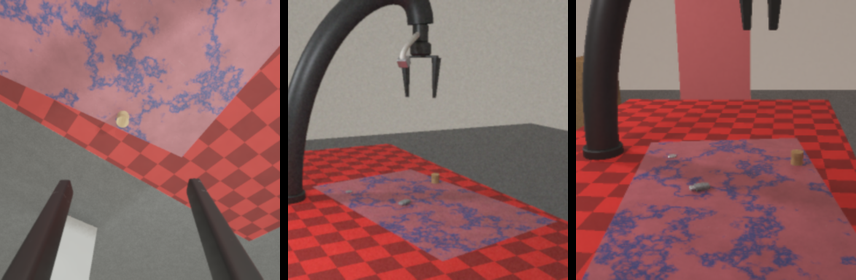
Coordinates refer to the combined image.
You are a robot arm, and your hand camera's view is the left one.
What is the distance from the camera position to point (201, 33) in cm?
31.5

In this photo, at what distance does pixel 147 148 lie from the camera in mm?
439

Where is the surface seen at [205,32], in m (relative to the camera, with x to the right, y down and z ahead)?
(0.106, -0.174, 0.314)

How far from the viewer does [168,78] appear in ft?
1.156

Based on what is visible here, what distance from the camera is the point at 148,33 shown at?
31.0cm

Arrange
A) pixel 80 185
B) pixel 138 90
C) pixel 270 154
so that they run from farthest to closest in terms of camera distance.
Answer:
pixel 80 185 → pixel 270 154 → pixel 138 90

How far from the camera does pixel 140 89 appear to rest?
0.360 metres

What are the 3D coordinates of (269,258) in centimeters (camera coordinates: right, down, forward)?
(138.6, 127.6, 214.7)

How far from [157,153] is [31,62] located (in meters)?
0.315

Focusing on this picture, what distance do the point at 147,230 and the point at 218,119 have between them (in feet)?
5.534

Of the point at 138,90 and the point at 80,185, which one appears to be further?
the point at 80,185

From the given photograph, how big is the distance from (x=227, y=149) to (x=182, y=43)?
258 mm

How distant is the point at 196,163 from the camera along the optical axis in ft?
1.536

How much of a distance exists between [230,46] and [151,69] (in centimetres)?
13.4

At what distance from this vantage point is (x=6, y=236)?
183.1 cm

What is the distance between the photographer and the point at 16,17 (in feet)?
0.940
